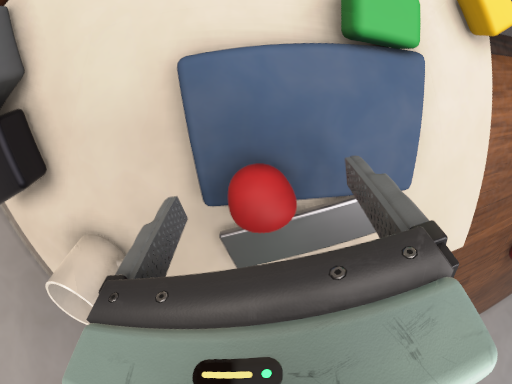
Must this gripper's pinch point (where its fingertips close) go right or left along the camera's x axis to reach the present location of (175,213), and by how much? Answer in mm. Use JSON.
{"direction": "left", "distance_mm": 55}

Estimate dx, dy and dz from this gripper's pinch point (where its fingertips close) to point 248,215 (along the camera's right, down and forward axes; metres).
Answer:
(-0.008, 0.017, 0.003)

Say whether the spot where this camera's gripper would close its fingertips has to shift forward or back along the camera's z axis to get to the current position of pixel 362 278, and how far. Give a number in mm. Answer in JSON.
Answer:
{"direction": "back", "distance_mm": 101}

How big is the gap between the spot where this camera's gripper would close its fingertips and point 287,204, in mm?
21

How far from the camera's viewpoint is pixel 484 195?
1.119 meters

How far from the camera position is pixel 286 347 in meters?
0.042

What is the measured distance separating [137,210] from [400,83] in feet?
0.909

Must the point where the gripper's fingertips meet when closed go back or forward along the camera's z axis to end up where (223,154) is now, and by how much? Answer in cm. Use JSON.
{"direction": "forward", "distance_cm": 3.1}

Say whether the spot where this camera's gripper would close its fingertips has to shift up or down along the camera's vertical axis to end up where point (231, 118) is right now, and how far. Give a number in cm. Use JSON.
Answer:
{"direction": "up", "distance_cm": 5.2}

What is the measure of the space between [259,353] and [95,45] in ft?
0.803

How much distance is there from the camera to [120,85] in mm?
173

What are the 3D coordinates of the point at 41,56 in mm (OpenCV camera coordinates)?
(-222, -140, 147)

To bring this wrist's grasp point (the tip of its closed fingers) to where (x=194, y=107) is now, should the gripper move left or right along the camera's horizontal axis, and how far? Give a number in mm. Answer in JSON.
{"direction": "left", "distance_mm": 49}

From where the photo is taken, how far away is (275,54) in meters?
0.146

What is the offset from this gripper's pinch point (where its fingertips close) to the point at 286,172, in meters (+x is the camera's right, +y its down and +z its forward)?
(0.021, -0.014, 0.038)

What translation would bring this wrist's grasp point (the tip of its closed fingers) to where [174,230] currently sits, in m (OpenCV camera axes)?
(-0.054, 0.025, -0.012)

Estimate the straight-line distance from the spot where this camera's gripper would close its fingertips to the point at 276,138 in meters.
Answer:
0.047

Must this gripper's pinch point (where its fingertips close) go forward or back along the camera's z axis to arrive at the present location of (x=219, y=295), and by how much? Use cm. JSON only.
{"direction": "back", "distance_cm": 9.3}

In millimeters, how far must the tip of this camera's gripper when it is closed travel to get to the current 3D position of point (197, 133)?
68

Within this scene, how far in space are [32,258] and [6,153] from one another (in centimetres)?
196.4
